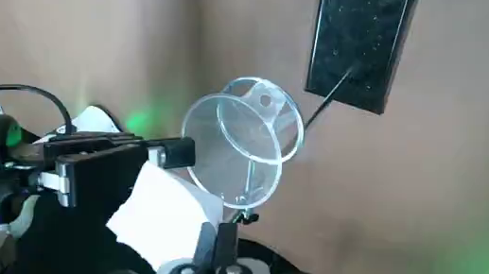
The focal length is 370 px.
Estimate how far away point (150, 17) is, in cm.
76.6
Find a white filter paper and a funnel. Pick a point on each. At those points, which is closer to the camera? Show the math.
White filter paper: at (161, 214), depth ≈ 17.2 cm
Funnel: at (243, 133), depth ≈ 33.8 cm
Depths: 17.2 < 33.8
Answer: white filter paper
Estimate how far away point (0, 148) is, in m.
0.28
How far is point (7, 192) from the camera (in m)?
0.28
